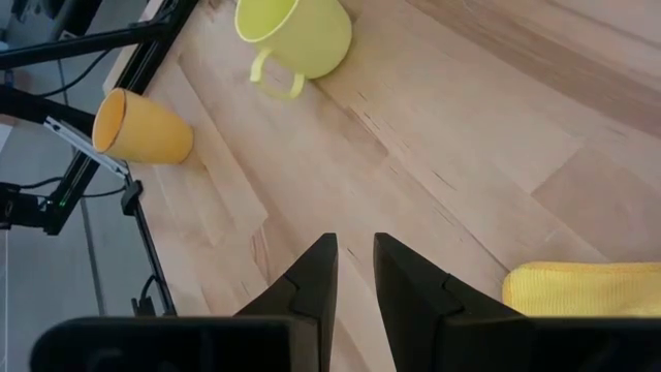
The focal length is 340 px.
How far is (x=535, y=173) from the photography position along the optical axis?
0.768 ft

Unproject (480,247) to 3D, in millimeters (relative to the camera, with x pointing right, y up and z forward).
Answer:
(113, -43, 245)

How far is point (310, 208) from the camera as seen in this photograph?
13.45 inches

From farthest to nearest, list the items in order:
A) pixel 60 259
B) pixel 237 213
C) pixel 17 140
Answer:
pixel 17 140 → pixel 60 259 → pixel 237 213

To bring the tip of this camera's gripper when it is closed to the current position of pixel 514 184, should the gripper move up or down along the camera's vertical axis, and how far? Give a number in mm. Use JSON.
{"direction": "up", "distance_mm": 21}

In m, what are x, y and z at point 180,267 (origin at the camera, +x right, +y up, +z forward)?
(-0.197, -0.106, 0.448)

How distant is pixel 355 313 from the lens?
290 mm

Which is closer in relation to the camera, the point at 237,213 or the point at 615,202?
the point at 615,202

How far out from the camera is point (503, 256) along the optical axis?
9.26 inches

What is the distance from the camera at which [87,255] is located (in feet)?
8.120

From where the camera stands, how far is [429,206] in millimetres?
273

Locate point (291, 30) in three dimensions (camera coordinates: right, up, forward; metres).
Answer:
(-0.031, 0.137, 0.290)

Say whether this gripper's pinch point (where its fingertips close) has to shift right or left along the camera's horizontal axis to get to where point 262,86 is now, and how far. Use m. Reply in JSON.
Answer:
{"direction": "left", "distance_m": 0.071}

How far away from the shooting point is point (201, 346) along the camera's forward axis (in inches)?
1.41

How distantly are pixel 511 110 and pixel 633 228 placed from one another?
0.354 ft

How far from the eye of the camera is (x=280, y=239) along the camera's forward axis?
35.6 cm

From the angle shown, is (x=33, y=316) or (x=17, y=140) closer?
(x=33, y=316)

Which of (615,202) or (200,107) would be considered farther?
(200,107)

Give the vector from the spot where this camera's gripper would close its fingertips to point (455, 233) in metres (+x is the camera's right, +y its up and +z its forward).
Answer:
(0.088, -0.016, 0.147)

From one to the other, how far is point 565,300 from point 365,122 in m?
0.210

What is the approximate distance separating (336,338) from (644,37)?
313mm

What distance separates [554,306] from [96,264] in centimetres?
283.7

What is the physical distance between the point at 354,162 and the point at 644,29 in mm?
222

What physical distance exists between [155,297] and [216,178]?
18.9cm

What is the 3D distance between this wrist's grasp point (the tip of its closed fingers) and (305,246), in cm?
23.2

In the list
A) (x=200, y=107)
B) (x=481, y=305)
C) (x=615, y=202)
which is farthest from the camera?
(x=200, y=107)

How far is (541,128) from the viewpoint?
0.237 meters
